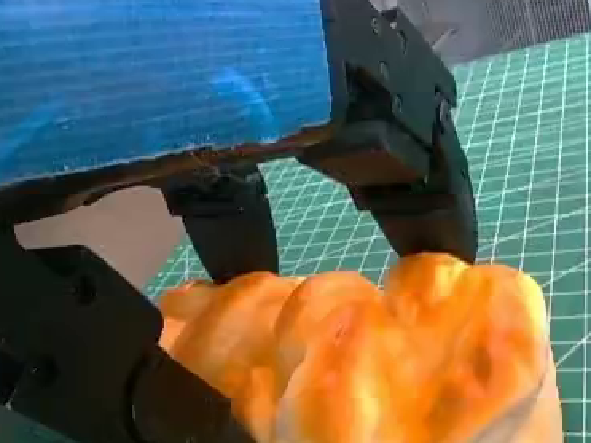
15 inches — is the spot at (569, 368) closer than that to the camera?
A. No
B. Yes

B

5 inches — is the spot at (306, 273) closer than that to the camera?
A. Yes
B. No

B

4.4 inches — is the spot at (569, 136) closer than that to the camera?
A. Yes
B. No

B

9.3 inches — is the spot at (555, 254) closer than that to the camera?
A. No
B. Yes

B

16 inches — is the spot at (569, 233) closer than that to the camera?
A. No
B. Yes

B

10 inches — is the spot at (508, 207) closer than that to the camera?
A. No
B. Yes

B

